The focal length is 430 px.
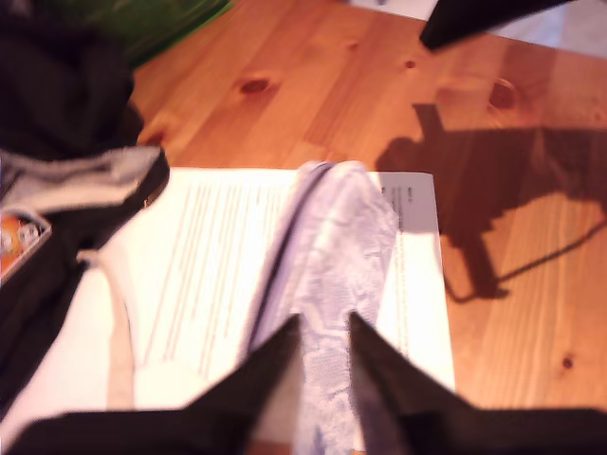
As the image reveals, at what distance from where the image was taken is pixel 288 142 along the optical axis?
378 millimetres

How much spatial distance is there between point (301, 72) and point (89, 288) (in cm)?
27.5

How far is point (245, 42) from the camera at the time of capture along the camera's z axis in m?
0.454

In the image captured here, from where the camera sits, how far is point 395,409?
3.12 inches

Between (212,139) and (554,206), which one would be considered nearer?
(554,206)

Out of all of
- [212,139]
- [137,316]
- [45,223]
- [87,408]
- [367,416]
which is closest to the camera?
[367,416]

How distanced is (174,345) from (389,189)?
0.199 metres

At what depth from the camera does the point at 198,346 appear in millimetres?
288

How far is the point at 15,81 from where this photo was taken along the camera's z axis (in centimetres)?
32.9

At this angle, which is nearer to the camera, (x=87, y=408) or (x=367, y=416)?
(x=367, y=416)

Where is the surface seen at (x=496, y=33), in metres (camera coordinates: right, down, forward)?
(0.191, -0.204, 0.441)

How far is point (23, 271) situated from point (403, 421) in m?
0.328

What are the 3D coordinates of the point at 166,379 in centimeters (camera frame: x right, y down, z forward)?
(-9.3, 9.5, 27.8)

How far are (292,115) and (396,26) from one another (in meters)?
0.165

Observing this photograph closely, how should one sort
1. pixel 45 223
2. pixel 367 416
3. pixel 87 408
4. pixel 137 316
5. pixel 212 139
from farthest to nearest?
pixel 212 139 → pixel 45 223 → pixel 137 316 → pixel 87 408 → pixel 367 416

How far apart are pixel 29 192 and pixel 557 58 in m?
0.487

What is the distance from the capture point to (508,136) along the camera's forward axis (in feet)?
1.213

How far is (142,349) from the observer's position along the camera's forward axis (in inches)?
11.39

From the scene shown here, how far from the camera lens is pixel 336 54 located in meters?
0.437

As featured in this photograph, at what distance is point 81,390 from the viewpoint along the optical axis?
277 millimetres

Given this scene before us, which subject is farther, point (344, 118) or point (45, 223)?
point (344, 118)

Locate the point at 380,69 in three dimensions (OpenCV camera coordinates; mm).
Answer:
(69, -160, 422)

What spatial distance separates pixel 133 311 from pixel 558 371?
284 mm
